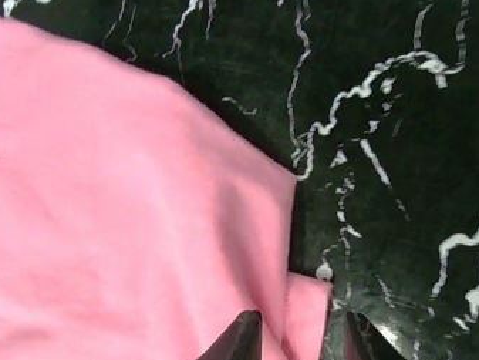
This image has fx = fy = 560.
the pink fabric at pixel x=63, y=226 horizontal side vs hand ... left
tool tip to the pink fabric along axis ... 6.8 cm
